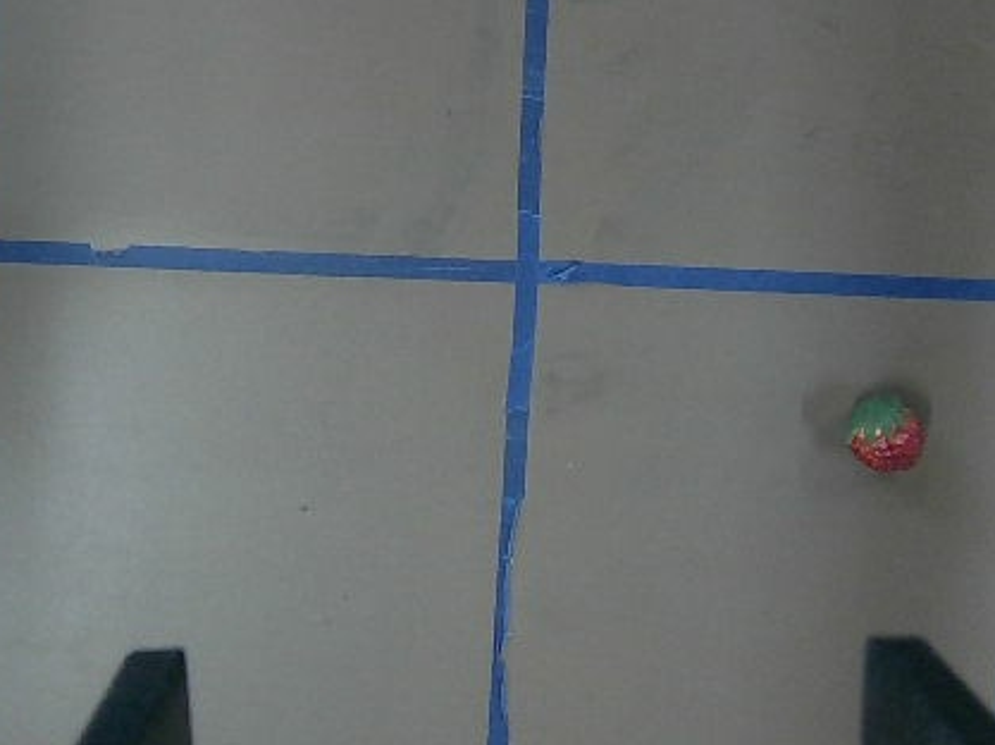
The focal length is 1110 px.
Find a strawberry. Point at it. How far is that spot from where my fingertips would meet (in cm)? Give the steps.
Where the fingertips would meet: at (519, 670), depth ≈ 16.0 cm
Strawberry: at (886, 423), depth ≈ 47.1 cm
Forward = object depth - fingertip depth = 47.1 - 16.0 = 31.1 cm
Right of the fingertips ≈ 18.0 cm
Down from the fingertips ≈ 0.7 cm
Distance = √(forward² + right² + down²) = √(31.1² + 18.0² + 0.7²) = 35.9 cm
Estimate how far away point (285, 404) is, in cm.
48.4
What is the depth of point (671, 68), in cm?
48.3
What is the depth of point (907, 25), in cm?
48.6
